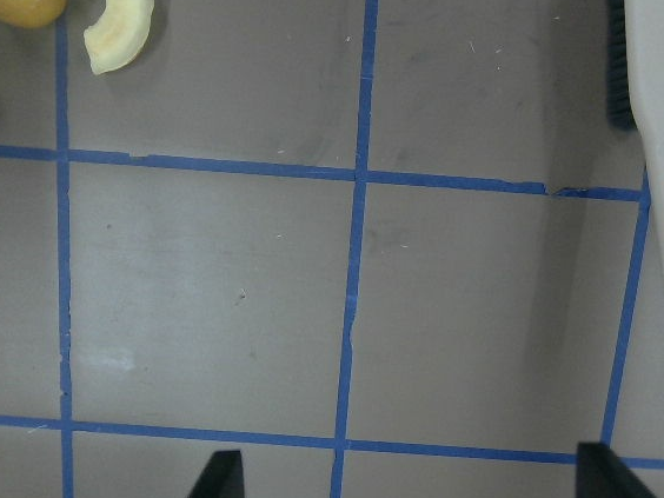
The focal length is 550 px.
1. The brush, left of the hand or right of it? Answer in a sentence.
To grasp the brush, the jaws have to slide right.
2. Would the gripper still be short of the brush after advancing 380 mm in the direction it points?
No.
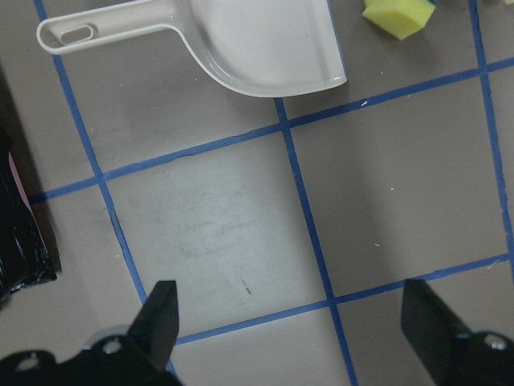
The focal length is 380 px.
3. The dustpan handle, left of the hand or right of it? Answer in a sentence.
To grasp the dustpan handle, the jaws have to slide left.
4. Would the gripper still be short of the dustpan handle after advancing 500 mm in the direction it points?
No.
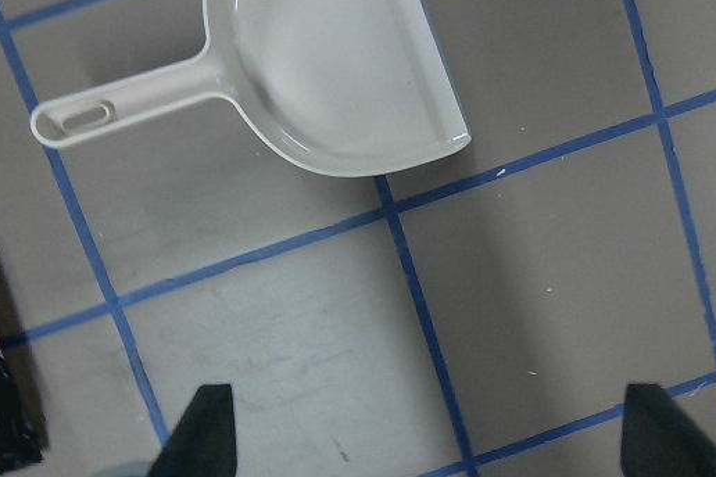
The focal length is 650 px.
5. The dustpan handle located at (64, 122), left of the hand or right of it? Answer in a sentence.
To grasp the dustpan handle, the jaws have to slide left.
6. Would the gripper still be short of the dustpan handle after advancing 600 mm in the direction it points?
No.
